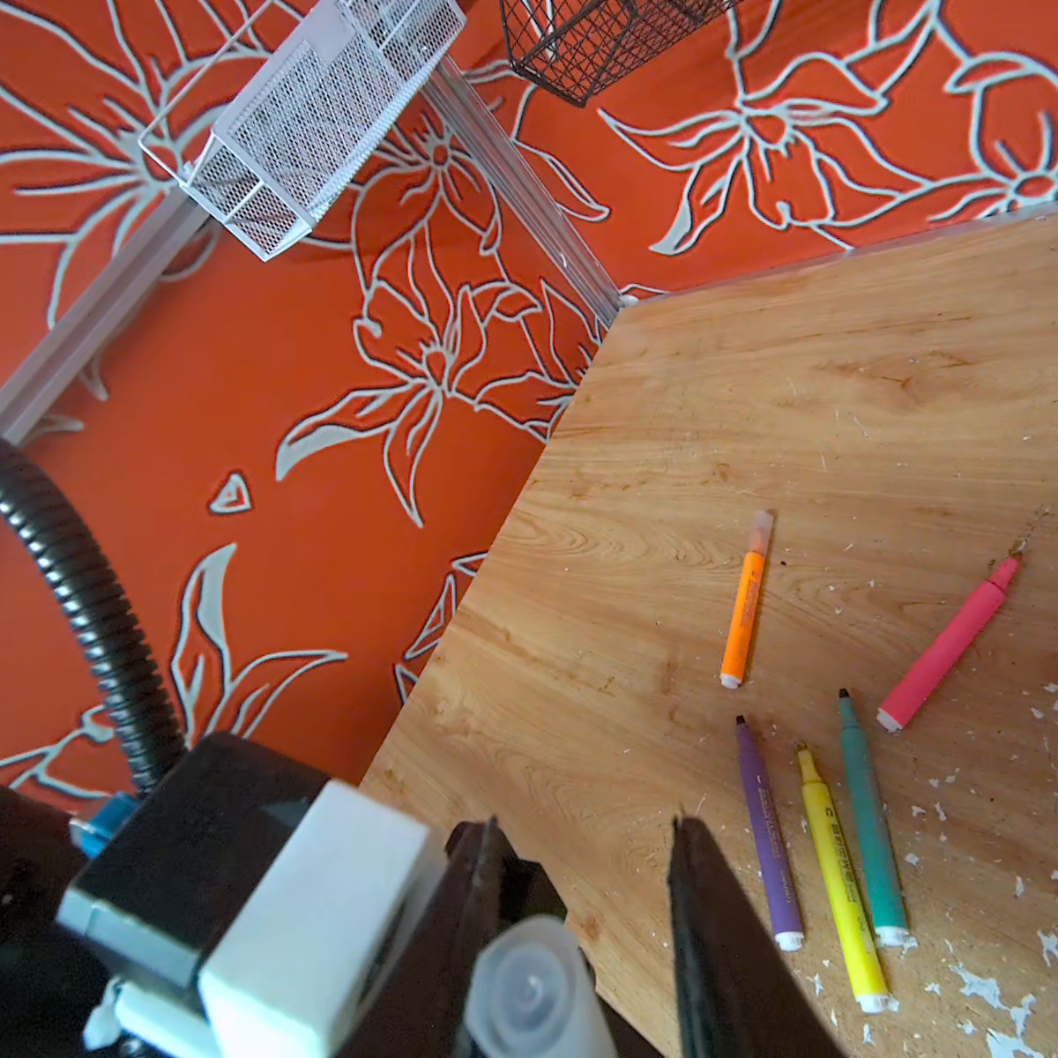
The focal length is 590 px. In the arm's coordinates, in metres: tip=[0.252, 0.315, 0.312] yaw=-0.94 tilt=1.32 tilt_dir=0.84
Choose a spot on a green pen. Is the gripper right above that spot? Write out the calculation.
Green pen: at (856, 751)
Spot straight below the gripper: (1006, 1029)
Error right in the image ≈ -0.022 m
Error up in the image ≈ 0.118 m
Image right, in the arm's axes = (cos(yaw), sin(yaw)) = (cos(-0.94), sin(-0.94)) = (0.590, -0.808)
Image up, in the arm's axes = (-sin(yaw), cos(yaw)) = (0.808, 0.590)
Move = error right * image right + error up * image up = -0.022 * (0.590, -0.808) + 0.118 * (0.808, 0.590) = (0.082, 0.087) m
Target = tip + move = (0.252, 0.315) + (0.082, 0.087) = (0.334, 0.402) m
Distance to move = sqrt(0.082^2 + 0.087^2) = 0.120 m
Lined up (within 0.02 m)? 0.120 >= 0.02, so no
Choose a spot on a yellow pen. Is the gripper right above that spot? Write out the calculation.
Yellow pen: at (868, 982)
Spot straight below the gripper: (1006, 1029)
Error right in the image ≈ -0.050 m
Error up in the image ≈ 0.019 m
Image right, in the arm's axes = (cos(yaw), sin(yaw)) = (cos(-0.94), sin(-0.94)) = (0.590, -0.808)
Image up, in the arm's axes = (-sin(yaw), cos(yaw)) = (0.808, 0.590)
Move = error right * image right + error up * image up = -0.050 * (0.590, -0.808) + 0.019 * (0.808, 0.590) = (-0.014, 0.052) m
Target = tip + move = (0.252, 0.315) + (-0.014, 0.052) = (0.238, 0.367) m
Distance to move = sqrt((-0.014)^2 + 0.052^2) = 0.054 m
Lined up (within 0.02 m)? 0.054 >= 0.02, so no
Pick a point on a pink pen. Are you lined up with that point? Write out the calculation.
Pink pen: at (933, 666)
Spot straight below the gripper: (1006, 1029)
Error right in the image ≈ 0.034 m, after correcting for the viewing angle (in raw pixels, the point is left of the landing spot)
Error up in the image ≈ 0.148 m
Image right, in the arm's axes = (cos(yaw), sin(yaw)) = (cos(-0.94), sin(-0.94)) = (0.590, -0.808)
Image up, in the arm's axes = (-sin(yaw), cos(yaw)) = (0.808, 0.590)
Move = error right * image right + error up * image up = 0.034 * (0.590, -0.808) + 0.148 * (0.808, 0.590) = (0.140, 0.060) m
Target = tip + move = (0.252, 0.315) + (0.140, 0.060) = (0.392, 0.375) m
Distance to move = sqrt(0.140^2 + 0.060^2) = 0.152 m
Lined up (within 0.02 m)? 0.152 >= 0.02, so no
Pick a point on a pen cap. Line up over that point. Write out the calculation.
Pen cap: at (532, 1008)
Spot straight below the gripper: (1006, 1029)
Error right in the image ≈ 0.003 m
Error up in the image ≈ -0.020 m, after correcting for the viewing angle (in raw pixels, the point is above the landing spot)
Image right, in the arm's axes = (cos(yaw), sin(yaw)) = (cos(-0.94), sin(-0.94)) = (0.590, -0.808)
Image up, in the arm's axes = (-sin(yaw), cos(yaw)) = (0.808, 0.590)
Move = error right * image right + error up * image up = 0.003 * (0.590, -0.808) + (-0.020) * (0.808, 0.590) = (-0.014, -0.014) m
Target = tip + move = (0.252, 0.315) + (-0.014, -0.014) = (0.238, 0.301) m
Distance to move = sqrt((-0.014)^2 + (-0.014)^2) = 0.01980 m
Lined up already (within 0.02 m)? 0.01980 < 0.02, so yes
